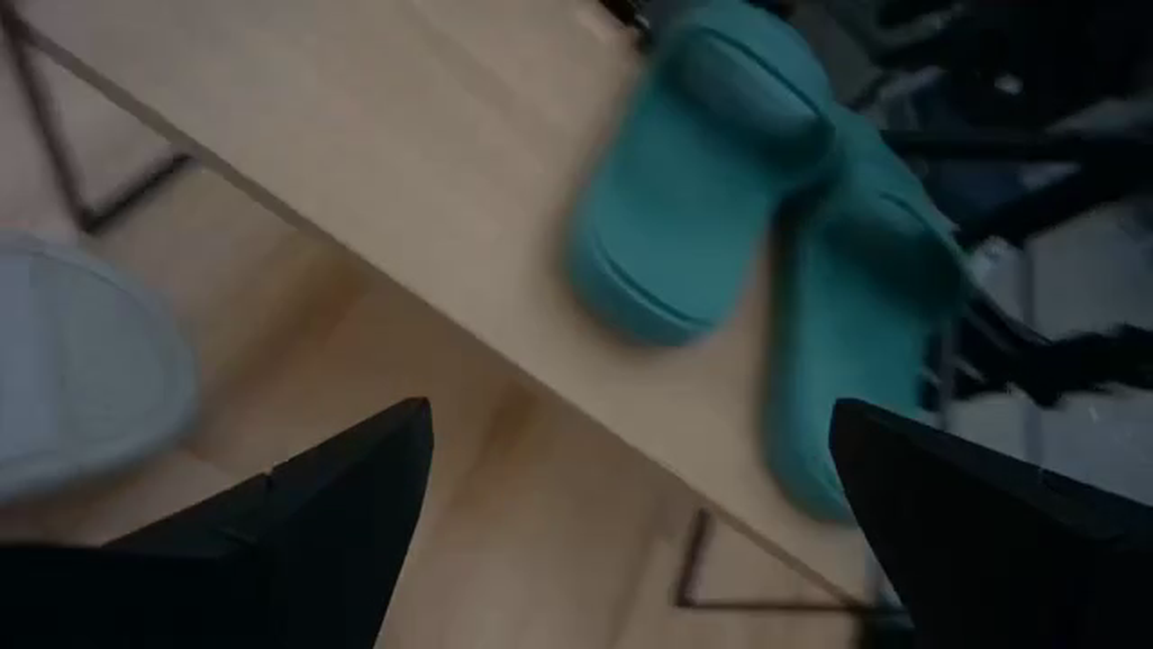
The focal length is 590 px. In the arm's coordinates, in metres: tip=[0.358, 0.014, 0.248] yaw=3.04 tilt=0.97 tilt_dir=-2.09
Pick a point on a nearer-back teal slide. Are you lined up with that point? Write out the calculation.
Nearer-back teal slide: at (723, 145)
Where the gripper would land if it went straight down: (442, 528)
Gap right in the picture ≈ 0.107 m
Gap up in the picture ≈ 0.189 m
Picture right, in the arm's axes = (cos(yaw), sin(yaw)) = (cos(3.04), sin(3.04)) = (-0.995, 0.101)
Picture up, in the arm's axes = (-sin(yaw), cos(yaw)) = (-0.101, -0.995)
Move = gap right · picture right + gap up · picture up = 0.107 · (-0.995, 0.101) + 0.189 · (-0.101, -0.995) = (-0.126, -0.177) m
Goal = tip + move = (0.358, 0.014) + (-0.126, -0.177) = (0.232, -0.163) m
Distance to move = √((-0.126)² + (-0.177)²) = 0.217 m
Lined up (within 0.02 m)? 0.217 ≥ 0.02, so no
